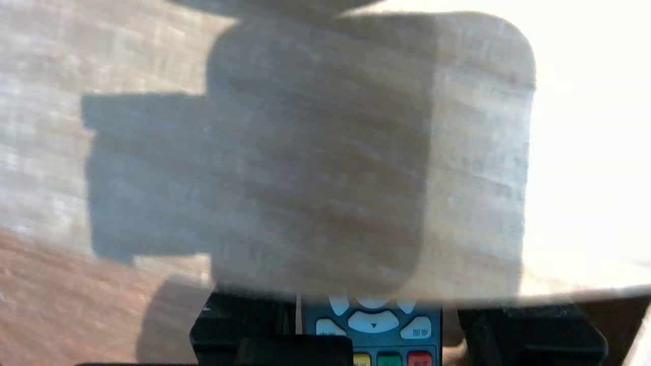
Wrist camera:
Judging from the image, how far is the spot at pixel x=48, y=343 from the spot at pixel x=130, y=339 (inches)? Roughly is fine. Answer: 2 in.
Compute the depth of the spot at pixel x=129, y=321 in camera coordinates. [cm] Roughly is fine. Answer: 17 cm.
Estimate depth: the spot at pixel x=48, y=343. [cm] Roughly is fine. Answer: 17 cm.
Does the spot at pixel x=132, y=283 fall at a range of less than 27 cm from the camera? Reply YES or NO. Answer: YES.
